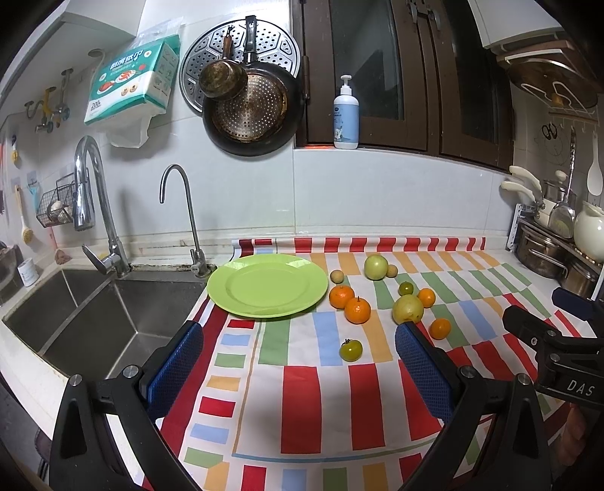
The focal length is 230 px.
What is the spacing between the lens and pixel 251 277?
17.55 inches

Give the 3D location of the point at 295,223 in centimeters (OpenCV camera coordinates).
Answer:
(-0.9, -8.0, 55.5)

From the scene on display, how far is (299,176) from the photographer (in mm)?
505

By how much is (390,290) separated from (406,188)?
26.9 cm

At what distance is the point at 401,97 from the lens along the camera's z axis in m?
0.47

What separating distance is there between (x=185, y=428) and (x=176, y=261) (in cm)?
45.1

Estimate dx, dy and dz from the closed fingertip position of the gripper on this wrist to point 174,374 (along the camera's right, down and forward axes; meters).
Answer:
(-0.048, 0.011, -0.058)

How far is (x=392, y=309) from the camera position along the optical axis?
13.98 inches

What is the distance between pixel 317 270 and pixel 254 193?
0.24 metres

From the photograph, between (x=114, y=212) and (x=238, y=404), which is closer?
(x=238, y=404)

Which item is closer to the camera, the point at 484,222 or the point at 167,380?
the point at 167,380

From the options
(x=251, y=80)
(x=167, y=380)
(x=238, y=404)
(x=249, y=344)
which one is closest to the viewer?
(x=167, y=380)

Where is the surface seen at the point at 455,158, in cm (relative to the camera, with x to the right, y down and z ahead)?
(45.8, -28.7, 52.0)

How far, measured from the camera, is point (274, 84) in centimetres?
37.0

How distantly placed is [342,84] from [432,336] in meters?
0.59

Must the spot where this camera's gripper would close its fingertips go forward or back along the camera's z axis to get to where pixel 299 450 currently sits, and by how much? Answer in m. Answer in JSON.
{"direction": "forward", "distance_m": 0.034}

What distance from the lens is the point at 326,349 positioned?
11.36 inches

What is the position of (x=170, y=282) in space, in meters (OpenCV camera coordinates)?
(-0.302, 0.061, 0.482)

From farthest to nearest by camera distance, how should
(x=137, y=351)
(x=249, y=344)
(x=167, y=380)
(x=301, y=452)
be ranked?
(x=137, y=351) > (x=249, y=344) > (x=301, y=452) > (x=167, y=380)

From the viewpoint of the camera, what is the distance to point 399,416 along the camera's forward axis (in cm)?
18.8

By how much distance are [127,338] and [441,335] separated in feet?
2.50

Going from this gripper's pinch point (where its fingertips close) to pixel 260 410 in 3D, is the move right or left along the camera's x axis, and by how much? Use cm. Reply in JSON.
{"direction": "left", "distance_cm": 4.1}

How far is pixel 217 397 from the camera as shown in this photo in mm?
218

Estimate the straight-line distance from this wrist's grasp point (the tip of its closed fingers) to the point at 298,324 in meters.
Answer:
0.21

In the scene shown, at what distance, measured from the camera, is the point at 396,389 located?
8.66 inches

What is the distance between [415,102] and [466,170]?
0.742 feet

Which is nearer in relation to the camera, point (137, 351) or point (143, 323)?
point (137, 351)
